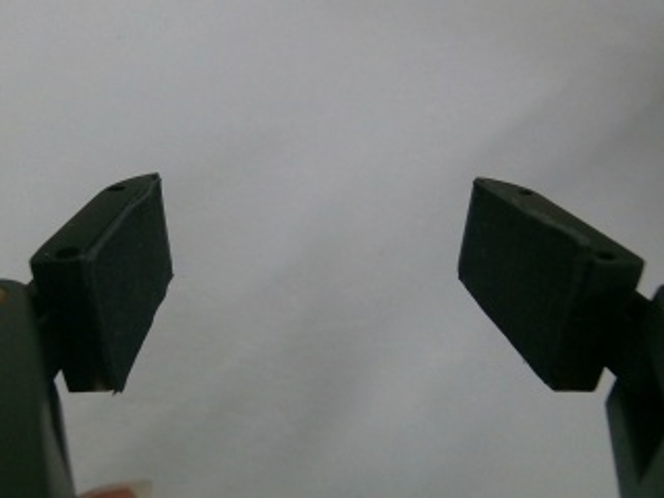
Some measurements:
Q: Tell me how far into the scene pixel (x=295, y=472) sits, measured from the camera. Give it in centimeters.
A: Approximately 14.4 centimeters.
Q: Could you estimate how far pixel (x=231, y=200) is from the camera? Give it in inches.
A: I'd estimate 7.5 inches.
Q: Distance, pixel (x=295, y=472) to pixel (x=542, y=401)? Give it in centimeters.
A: Roughly 9.4 centimeters in a straight line.
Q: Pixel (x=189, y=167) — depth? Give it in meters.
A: Depth: 0.196 meters.
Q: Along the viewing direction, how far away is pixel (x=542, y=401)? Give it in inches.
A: Around 6.7 inches.
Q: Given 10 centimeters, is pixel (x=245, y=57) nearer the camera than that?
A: no
